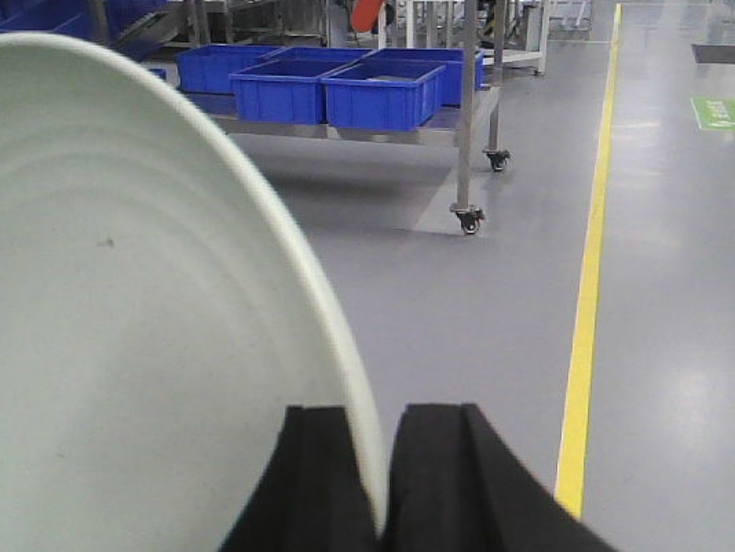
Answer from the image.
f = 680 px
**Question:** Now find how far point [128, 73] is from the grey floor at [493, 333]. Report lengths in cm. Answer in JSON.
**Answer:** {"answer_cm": 182.3}

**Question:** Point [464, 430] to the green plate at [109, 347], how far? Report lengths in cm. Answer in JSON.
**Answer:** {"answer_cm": 9.8}

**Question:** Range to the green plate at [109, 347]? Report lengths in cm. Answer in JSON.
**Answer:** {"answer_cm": 16.3}

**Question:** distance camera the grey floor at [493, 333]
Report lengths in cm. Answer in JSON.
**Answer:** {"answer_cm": 190.6}

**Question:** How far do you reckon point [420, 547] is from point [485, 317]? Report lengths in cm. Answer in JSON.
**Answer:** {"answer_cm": 193.1}

